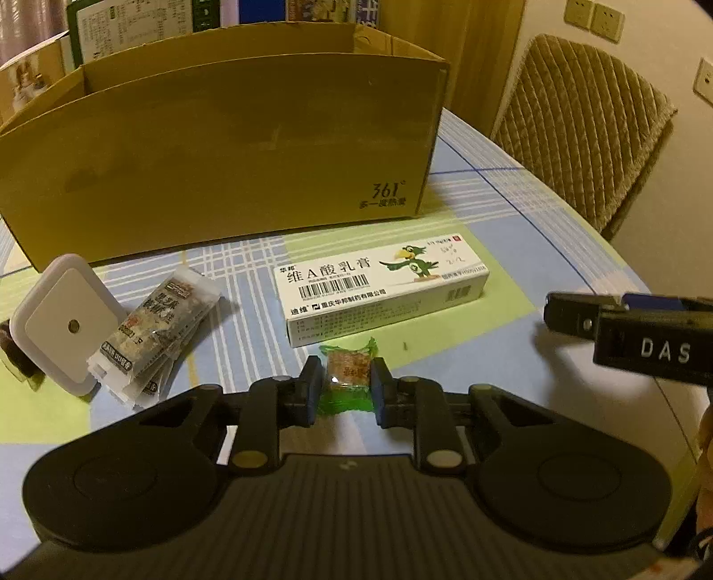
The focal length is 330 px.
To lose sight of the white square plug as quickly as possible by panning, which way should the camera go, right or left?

right

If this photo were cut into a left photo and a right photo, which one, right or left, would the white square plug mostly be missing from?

right

